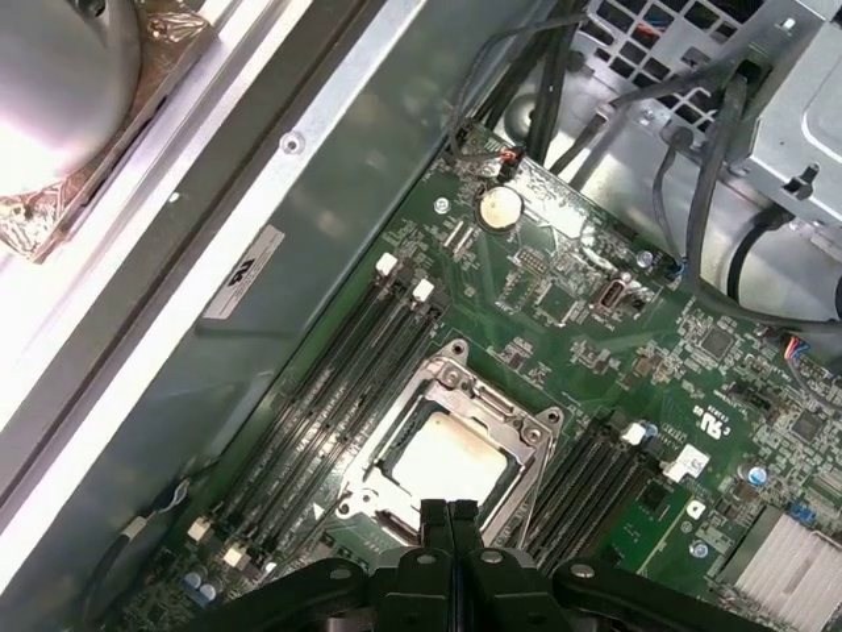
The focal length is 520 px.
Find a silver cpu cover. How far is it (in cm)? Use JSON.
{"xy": [451, 440], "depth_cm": 24.1}
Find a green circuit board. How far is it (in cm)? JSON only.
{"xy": [667, 365], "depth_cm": 24.9}
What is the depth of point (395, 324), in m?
0.248
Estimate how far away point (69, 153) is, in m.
0.259
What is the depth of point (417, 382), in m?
0.249
